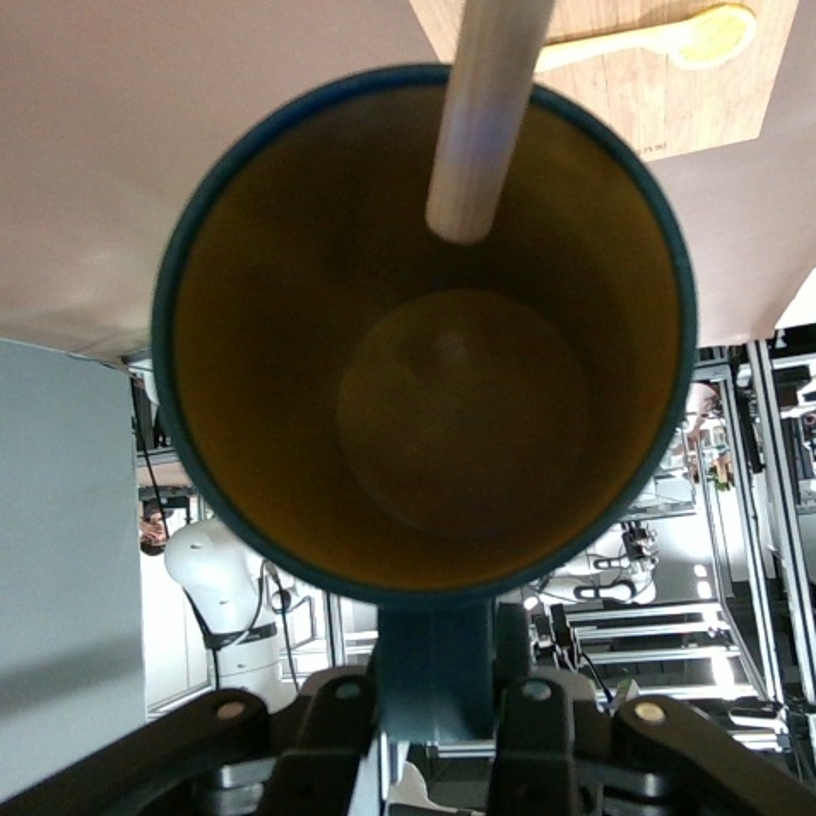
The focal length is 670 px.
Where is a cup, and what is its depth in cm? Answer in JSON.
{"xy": [416, 418], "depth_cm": 17.1}
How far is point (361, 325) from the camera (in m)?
0.165
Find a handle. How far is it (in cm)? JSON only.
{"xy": [503, 29], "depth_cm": 7.4}
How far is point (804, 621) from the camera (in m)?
1.500
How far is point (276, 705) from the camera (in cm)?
105.1
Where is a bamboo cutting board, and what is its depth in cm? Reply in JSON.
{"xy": [671, 110], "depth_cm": 54.7}
